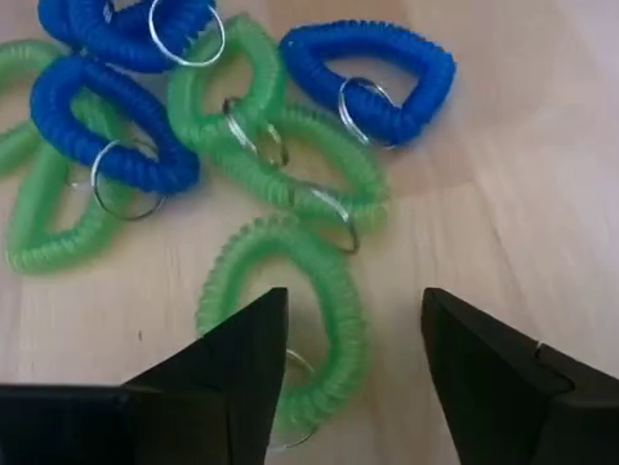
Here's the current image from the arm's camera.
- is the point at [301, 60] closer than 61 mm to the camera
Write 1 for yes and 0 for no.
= 0
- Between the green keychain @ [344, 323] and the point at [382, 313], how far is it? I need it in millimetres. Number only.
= 13
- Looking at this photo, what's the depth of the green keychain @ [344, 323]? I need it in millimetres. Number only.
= 101
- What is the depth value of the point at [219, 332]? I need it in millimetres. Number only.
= 77
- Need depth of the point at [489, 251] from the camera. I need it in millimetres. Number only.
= 112
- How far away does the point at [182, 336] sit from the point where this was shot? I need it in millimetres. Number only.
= 113
